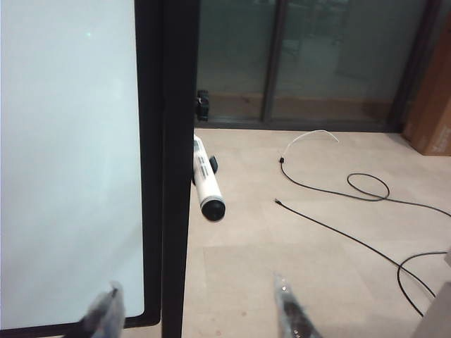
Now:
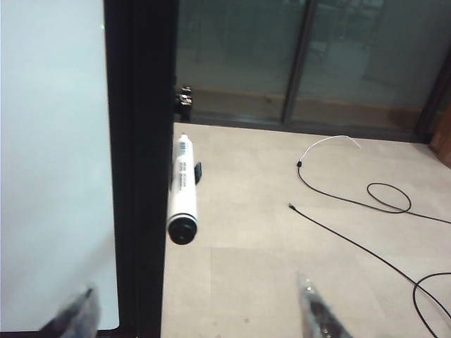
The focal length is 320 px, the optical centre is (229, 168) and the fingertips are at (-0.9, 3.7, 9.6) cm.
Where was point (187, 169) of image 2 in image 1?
[205, 162]
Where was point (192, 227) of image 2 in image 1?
[222, 208]
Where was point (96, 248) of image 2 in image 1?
[124, 241]
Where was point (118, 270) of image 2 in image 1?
[144, 260]
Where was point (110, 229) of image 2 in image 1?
[138, 223]
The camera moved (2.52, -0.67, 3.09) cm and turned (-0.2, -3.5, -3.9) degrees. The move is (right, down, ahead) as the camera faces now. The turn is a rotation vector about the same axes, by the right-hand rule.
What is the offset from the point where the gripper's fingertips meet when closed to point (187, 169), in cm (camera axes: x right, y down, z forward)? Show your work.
Same point in image 1: (205, 162)
Lens distortion: small
Without the rotation = (205, 162) rotated by (0.2, 3.5, 3.9) degrees = (225, 160)
Disparity in x = 225 - 187 = 38 px
Pixels from centre = 225 - 229 = -4 px
Depth = (focal length * move right - pixels from centre * move ahead) / disparity = (320 * 2.52 - (-4) * 3.09) / 38 = (806.4 - (-12.36)) / 38 = 818.76 / 38 = 21.5 cm
Right of the camera = (x - centre x) * depth / focal length = (187 - 229) * 21.5 / 320 = -2.8 cm
Down from the camera = (y - centre y) * depth / focal length = (169 - 168) * 21.5 / 320 = 0.1 cm
From the fingertips = (right, down, depth) - fingertips = (-2.8, 0.1, 21.5) - (-0.9, 3.7, 9.6) = (-1.9, -3.6, 11.9) cm
Between the fingers? no
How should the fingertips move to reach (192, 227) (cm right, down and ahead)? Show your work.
Same point in image 1: (222, 208)
Lens distortion: small
Without the rotation = (222, 208) rotated by (0.2, 3.5, 3.9) degrees = (239, 207)
Disparity in x = 239 - 192 = 47 px
Pixels from centre = 239 - 229 = 10 px
Depth = (focal length * move right - pixels from centre * move ahead) / disparity = (320 * 2.52 - 10 * 3.09) / 47 = (806.4 - 30.9) / 47 = 775.5 / 47 = 16.5 cm
Right of the camera = (x - centre x) * depth / focal length = (192 - 229) * 16.5 / 320 = -1.9 cm
Down from the camera = (y - centre y) * depth / focal length = (227 - 168) * 16.5 / 320 = 3.0 cm
From the fingertips = (right, down, depth) - fingertips = (-1.9, 3.0, 16.5) - (-0.9, 3.7, 9.6) = (-1.0, -0.7, 6.9) cm
Between the fingers? no
